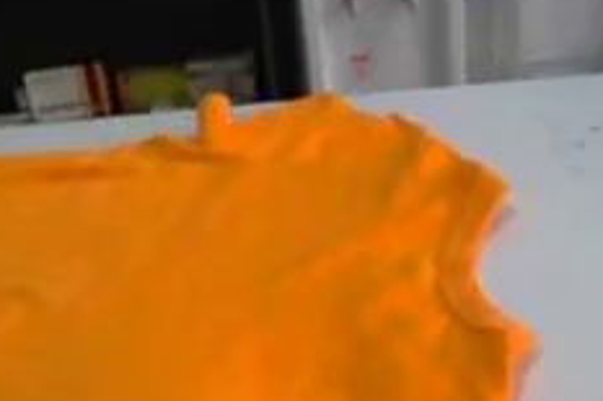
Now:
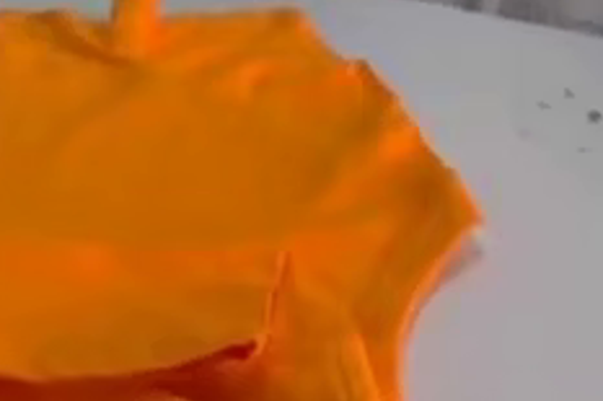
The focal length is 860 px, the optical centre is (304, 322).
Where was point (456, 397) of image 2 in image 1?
out of view
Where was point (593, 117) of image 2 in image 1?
out of view
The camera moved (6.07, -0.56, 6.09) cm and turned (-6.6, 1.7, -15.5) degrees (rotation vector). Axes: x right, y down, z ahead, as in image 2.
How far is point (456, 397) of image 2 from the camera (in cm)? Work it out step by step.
In image 1: out of view, so can't triangulate
Estimated depth ≈ 28.5 cm
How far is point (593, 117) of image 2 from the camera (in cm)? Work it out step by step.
In image 1: out of view, so can't triangulate
Estimated depth ≈ 48.9 cm
